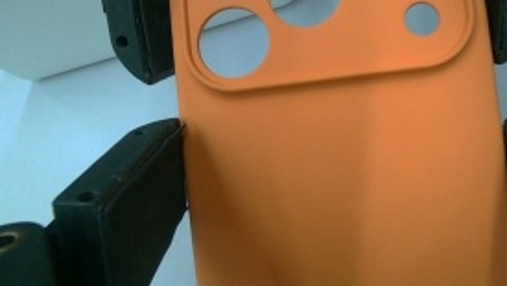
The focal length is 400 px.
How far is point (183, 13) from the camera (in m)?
0.091
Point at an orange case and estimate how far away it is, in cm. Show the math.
Position in the image: (353, 229)
Edges: (185, 140), (496, 109)
Size in pixels = √((496 - 185)² + (140 - 109)²) = 313 px
Actual size ≈ 6.7 cm
Depth = focal length × actual size / size in pixels = 400 × 6.7 / 313 = 8.6 cm
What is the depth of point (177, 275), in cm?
21.4
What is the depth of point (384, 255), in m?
0.083
